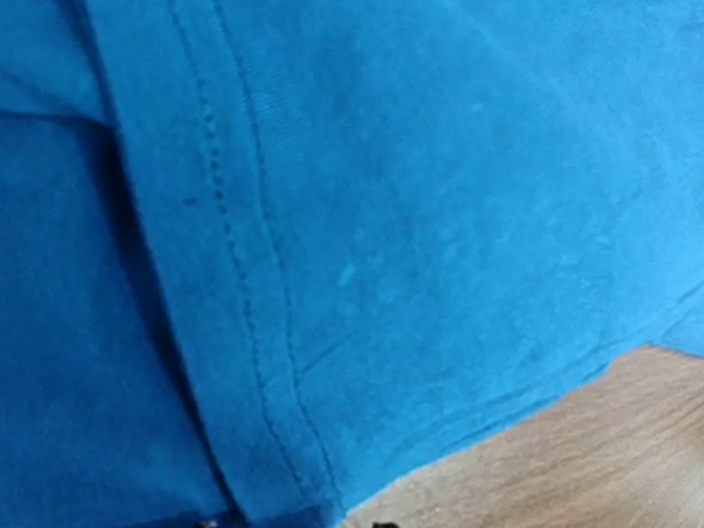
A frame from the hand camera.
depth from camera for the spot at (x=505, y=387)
11.8 cm
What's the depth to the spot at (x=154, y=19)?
6.8 cm
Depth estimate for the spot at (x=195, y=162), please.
7.7 cm
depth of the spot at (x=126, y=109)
7.0 cm
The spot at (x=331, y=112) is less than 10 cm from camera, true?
yes
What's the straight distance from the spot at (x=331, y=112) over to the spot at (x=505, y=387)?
6.9 cm
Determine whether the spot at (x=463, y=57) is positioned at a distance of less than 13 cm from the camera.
yes
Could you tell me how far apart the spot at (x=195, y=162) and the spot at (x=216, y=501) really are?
6.0 cm
